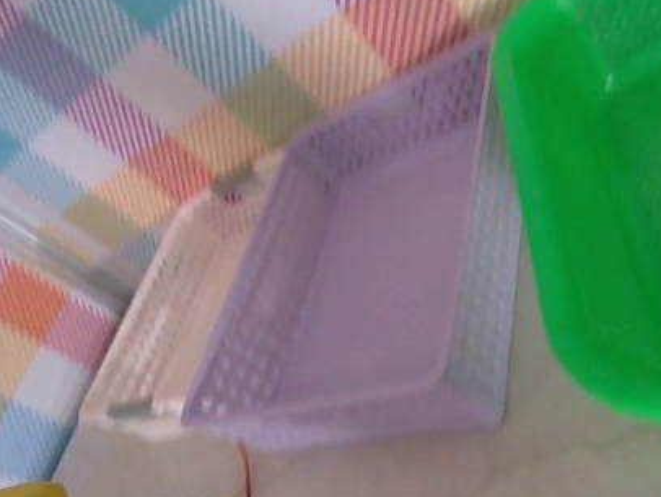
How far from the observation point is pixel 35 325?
3.034 ft

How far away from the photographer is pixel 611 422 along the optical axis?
348 millimetres

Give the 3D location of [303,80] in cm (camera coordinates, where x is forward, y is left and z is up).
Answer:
(64.2, 2.6, 16.5)

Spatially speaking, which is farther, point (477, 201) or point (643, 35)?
point (643, 35)

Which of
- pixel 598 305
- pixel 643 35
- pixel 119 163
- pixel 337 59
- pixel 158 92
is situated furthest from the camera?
pixel 119 163

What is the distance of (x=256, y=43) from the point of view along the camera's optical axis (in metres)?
0.622

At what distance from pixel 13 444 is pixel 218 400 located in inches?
18.62

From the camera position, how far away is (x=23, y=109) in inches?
29.75

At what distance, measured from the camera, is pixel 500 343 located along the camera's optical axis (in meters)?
0.416

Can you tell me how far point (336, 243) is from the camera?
0.658 m

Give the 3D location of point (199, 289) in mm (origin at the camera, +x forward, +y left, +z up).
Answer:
(799, 159, -50)

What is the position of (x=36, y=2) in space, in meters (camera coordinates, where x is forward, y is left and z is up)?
(0.639, 0.279, 0.234)

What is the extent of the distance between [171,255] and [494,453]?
506mm

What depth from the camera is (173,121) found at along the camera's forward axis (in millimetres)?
723

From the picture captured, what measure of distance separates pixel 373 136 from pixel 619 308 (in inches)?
14.65

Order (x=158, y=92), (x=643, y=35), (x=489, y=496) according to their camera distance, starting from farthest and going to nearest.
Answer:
(x=158, y=92) → (x=643, y=35) → (x=489, y=496)

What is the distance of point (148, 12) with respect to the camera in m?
0.621

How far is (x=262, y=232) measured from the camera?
618 millimetres

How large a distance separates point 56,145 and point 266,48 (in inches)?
12.65

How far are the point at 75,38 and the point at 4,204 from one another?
0.343m

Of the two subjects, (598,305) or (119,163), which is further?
(119,163)

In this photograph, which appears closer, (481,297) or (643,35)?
(481,297)

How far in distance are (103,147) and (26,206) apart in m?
0.198
